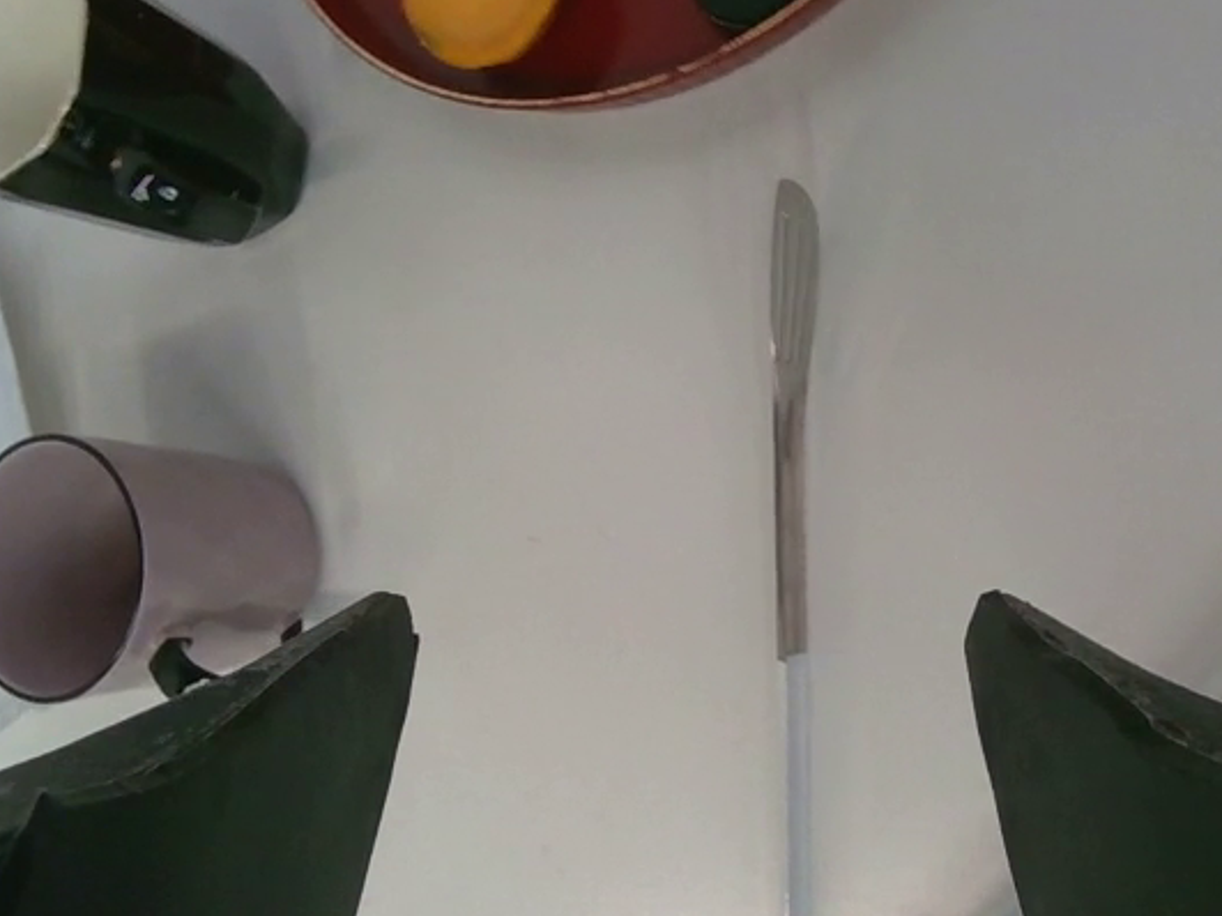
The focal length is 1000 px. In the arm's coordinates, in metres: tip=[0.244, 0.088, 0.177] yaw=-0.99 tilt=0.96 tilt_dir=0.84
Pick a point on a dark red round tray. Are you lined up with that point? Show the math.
Dark red round tray: at (634, 47)
Spot straight below the gripper: (885, 563)
Offset right in the image ≈ -0.086 m
Offset up in the image ≈ 0.179 m
Image right, in the arm's axes = (cos(yaw), sin(yaw)) = (cos(-0.99), sin(-0.99)) = (0.549, -0.836)
Image up, in the arm's axes = (-sin(yaw), cos(yaw)) = (0.836, 0.549)
Move = offset right · image right + offset up · image up = -0.086 · (0.549, -0.836) + 0.179 · (0.836, 0.549) = (0.102, 0.170) m
New position = tip + move = (0.244, 0.088) + (0.102, 0.170) = (0.346, 0.258) m
Length of the move = √(0.102² + 0.170²) = 0.198 m
Lined up (within 0.02 m)? 0.198 ≥ 0.02, so no
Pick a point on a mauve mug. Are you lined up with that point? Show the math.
Mauve mug: at (72, 532)
Spot straight below the gripper: (885, 563)
Offset right in the image ≈ -0.294 m
Offset up in the image ≈ 0.008 m
Image right, in the arm's axes = (cos(yaw), sin(yaw)) = (cos(-0.99), sin(-0.99)) = (0.549, -0.836)
Image up, in the arm's axes = (-sin(yaw), cos(yaw)) = (0.836, 0.549)
Move = offset right · image right + offset up · image up = -0.294 · (0.549, -0.836) + 0.008 · (0.836, 0.549) = (-0.155, 0.250) m
New position = tip + move = (0.244, 0.088) + (-0.155, 0.250) = (0.089, 0.338) m
Length of the move = √((-0.155)² + 0.250²) = 0.294 m
Lined up (within 0.02 m)? 0.294 ≥ 0.02, so no
